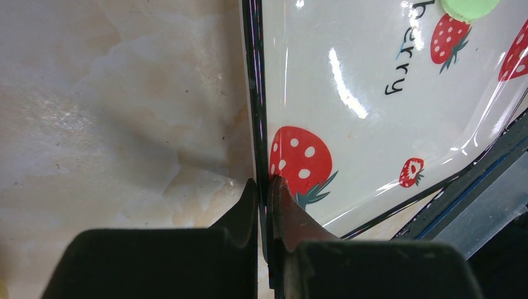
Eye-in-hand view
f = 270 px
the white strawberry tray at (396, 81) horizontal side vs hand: Right.
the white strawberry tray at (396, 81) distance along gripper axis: 5.5 centimeters.
